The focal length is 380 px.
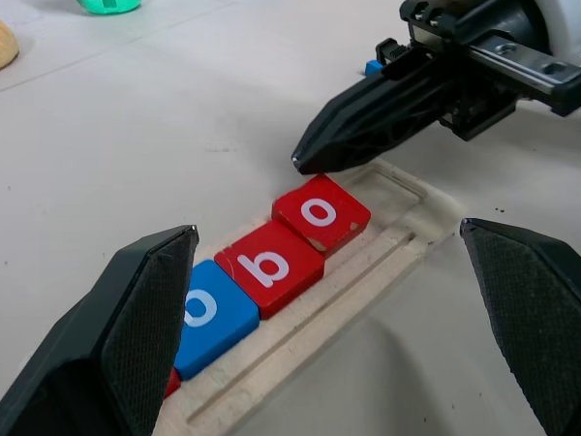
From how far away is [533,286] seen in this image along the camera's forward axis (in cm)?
7.2

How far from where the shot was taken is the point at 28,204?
0.181 meters

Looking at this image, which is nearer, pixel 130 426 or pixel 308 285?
pixel 130 426

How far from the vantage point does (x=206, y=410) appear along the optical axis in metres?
0.109

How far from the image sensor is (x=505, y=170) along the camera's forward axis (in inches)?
7.63

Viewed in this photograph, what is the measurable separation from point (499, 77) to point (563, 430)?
114mm

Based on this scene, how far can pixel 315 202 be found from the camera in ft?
0.524

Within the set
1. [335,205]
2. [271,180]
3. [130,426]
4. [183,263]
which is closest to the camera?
[130,426]

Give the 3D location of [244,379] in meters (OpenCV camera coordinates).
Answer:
(-0.014, 0.050, 0.117)

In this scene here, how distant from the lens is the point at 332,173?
182 millimetres

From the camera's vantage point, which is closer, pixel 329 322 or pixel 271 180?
pixel 329 322

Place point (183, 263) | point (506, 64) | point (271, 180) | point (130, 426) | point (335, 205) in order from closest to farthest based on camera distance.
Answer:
1. point (130, 426)
2. point (183, 263)
3. point (506, 64)
4. point (335, 205)
5. point (271, 180)

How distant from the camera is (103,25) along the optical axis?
36.0cm

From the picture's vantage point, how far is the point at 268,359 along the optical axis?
0.120 metres

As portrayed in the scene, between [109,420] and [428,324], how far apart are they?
10.5 centimetres

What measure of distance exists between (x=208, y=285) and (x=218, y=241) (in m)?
0.030

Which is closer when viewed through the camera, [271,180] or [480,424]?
[480,424]

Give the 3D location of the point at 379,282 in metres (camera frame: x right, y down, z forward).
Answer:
(0.034, 0.025, 0.144)

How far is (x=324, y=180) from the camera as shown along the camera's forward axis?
16.8cm

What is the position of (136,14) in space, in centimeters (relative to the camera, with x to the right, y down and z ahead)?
(-15.9, -21.0, 38.6)

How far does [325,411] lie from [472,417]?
0.042 m

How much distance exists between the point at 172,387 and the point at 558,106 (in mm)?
145
